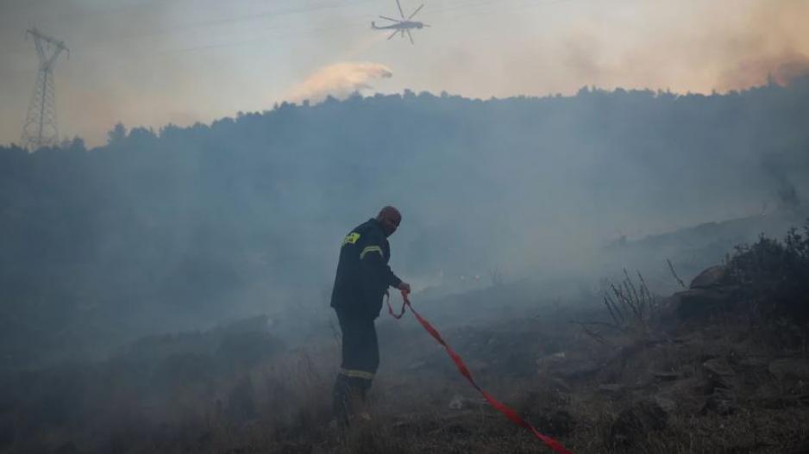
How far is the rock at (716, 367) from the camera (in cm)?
407.0
